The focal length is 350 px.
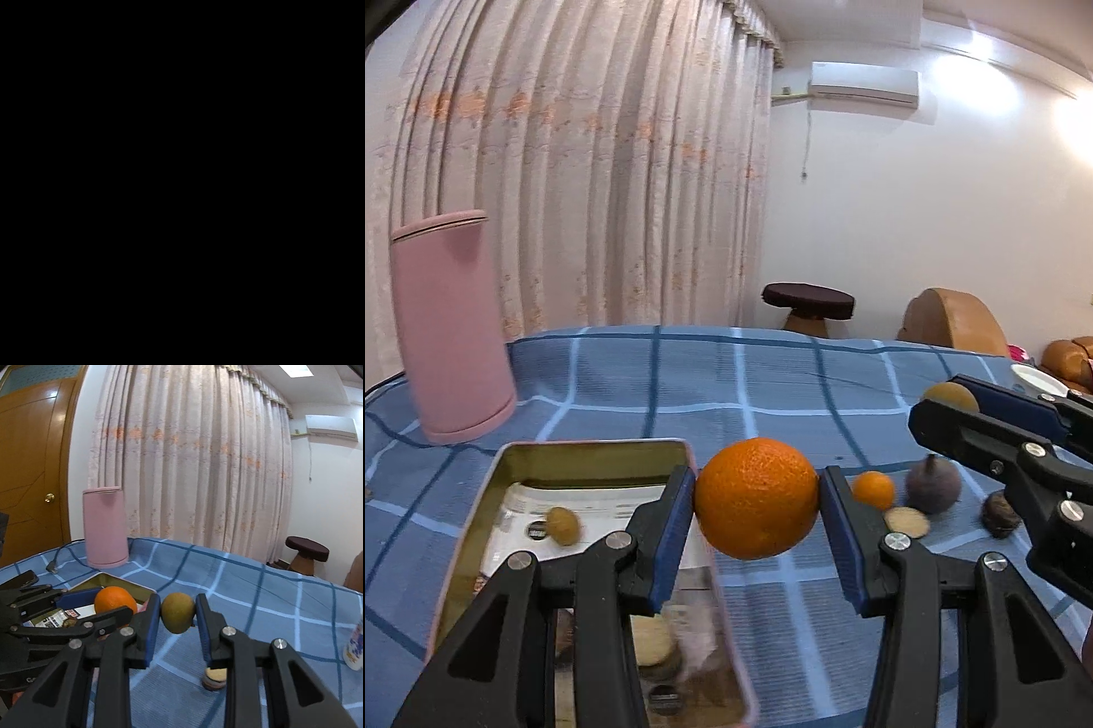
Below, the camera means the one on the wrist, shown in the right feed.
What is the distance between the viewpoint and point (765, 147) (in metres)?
2.188

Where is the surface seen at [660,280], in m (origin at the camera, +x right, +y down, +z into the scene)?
(-0.329, -0.400, 1.593)

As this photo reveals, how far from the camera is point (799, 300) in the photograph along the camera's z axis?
6.751ft

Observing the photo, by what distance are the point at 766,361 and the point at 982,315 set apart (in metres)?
1.343

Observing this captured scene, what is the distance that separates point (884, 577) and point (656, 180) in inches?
63.31

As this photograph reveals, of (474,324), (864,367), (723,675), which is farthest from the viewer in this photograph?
(864,367)

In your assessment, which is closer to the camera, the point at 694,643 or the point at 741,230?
the point at 694,643

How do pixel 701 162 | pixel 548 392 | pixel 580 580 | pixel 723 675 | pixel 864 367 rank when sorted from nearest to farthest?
pixel 580 580, pixel 723 675, pixel 548 392, pixel 864 367, pixel 701 162

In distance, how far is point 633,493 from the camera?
248 mm

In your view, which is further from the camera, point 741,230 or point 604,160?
point 741,230

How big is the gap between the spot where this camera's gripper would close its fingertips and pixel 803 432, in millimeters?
229

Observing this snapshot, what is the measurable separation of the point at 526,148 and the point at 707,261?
1.351m

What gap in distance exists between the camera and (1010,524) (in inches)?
7.47

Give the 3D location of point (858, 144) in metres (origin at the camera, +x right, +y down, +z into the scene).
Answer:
(0.920, -1.650, 2.056)

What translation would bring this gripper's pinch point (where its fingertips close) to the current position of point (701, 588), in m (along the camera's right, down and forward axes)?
(-0.028, 0.090, 0.048)

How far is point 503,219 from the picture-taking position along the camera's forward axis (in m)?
0.789

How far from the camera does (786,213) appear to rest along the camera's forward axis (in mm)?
2461

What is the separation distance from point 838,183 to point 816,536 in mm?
2609

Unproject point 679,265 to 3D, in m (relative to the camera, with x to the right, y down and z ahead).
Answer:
(-0.265, -0.517, 1.743)

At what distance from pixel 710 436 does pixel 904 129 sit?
268.9 centimetres

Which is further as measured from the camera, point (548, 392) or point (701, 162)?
point (701, 162)

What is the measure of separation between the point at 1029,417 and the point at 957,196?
8.704 feet

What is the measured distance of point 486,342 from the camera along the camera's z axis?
295 millimetres

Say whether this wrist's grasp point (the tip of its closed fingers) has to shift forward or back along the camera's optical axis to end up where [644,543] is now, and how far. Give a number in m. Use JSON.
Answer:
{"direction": "back", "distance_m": 0.052}

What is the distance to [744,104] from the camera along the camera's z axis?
1809mm

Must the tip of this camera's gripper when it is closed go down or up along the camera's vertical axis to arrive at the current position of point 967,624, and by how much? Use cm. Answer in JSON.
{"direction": "down", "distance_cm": 1.7}

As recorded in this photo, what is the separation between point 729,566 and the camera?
195mm
